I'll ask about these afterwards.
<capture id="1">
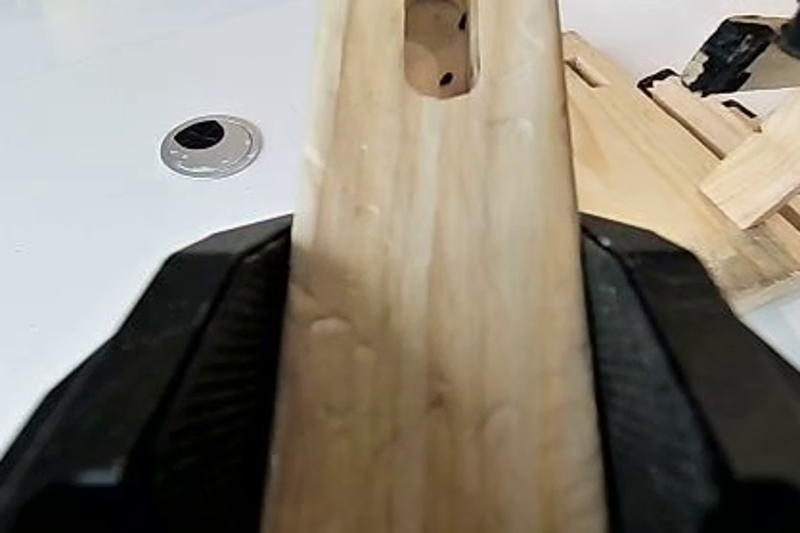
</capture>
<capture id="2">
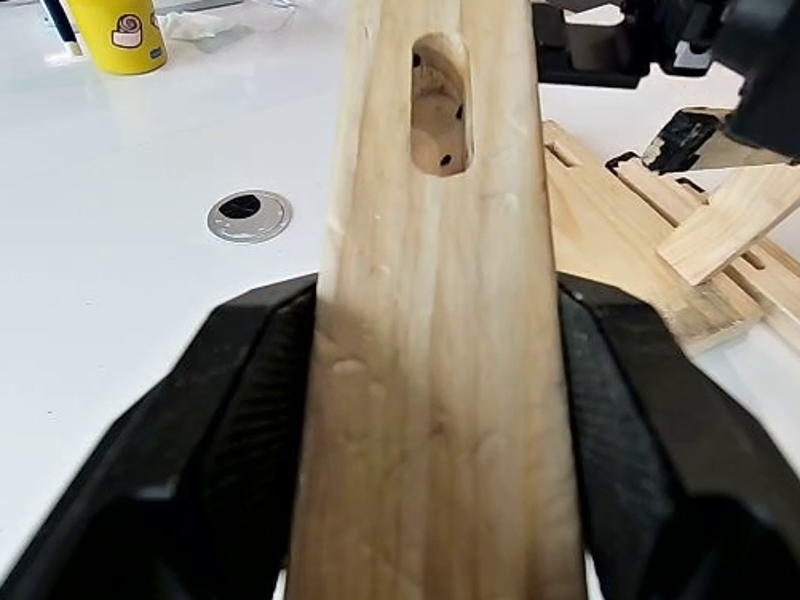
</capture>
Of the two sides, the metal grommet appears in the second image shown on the left.
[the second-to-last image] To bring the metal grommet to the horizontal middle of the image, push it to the right.
